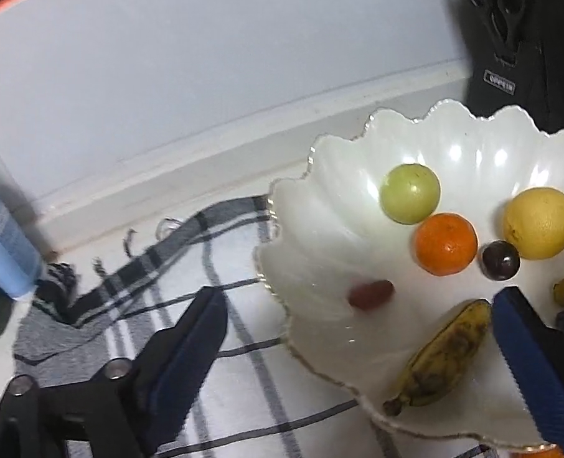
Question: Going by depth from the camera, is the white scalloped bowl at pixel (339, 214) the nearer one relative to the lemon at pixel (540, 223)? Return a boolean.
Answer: False

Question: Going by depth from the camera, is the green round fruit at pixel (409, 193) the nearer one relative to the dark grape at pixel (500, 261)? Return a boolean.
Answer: False

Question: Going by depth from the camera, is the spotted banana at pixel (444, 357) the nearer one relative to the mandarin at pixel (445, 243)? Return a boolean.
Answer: True

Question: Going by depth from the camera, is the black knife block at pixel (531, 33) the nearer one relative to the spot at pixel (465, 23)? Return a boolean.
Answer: True

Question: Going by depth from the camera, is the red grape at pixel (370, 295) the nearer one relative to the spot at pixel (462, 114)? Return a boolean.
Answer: True

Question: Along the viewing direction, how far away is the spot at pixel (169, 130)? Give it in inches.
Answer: 13.9 inches.

